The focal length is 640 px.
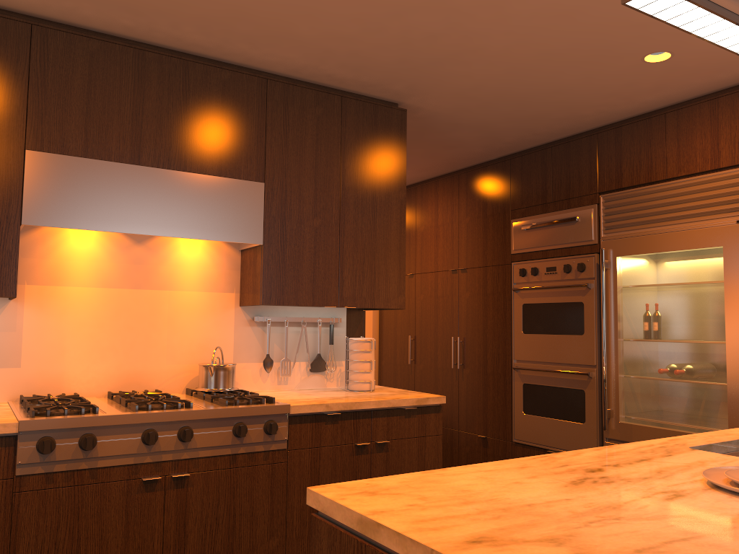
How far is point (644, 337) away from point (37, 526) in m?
3.24

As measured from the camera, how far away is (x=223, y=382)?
10.3 feet

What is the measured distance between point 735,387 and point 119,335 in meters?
3.13

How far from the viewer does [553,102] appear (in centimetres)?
374

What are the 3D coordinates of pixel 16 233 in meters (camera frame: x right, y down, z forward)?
(-1.46, -0.18, 2.65)

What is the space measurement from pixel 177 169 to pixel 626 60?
88.3 inches

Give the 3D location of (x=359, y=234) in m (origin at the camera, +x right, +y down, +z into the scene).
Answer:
(-0.06, -0.23, 3.54)

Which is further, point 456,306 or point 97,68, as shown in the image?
point 456,306

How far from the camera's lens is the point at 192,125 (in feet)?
10.1

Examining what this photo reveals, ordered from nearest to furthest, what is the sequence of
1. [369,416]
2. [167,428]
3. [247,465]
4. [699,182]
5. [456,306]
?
1. [167,428]
2. [247,465]
3. [369,416]
4. [699,182]
5. [456,306]

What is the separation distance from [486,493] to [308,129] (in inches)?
96.5

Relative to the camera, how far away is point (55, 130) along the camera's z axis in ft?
9.03

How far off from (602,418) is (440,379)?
159 centimetres

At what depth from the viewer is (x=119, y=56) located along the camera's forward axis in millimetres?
2912

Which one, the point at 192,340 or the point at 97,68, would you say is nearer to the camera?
the point at 97,68

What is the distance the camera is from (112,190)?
2.86 metres

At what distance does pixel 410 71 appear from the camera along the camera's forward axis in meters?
3.31

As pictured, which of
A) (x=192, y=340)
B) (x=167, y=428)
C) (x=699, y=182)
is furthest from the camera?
(x=699, y=182)

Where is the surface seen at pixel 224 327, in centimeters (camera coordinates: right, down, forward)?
(-77, 27, 342)

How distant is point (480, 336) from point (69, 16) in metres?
3.49

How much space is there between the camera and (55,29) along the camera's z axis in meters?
2.77

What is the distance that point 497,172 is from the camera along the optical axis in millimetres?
4925

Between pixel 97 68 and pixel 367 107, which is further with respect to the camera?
pixel 367 107
